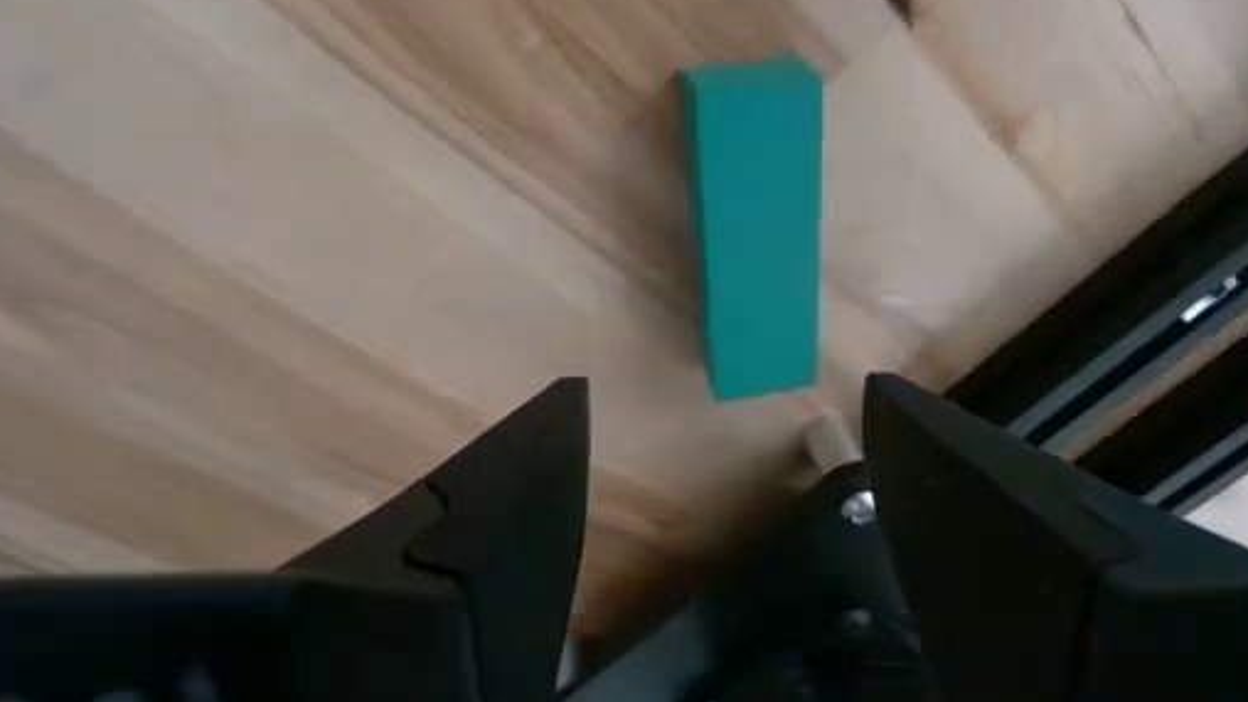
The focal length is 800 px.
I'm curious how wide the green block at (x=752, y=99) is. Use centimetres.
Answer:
Approx. 2.4cm
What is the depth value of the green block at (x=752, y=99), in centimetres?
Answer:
Approx. 14.6cm
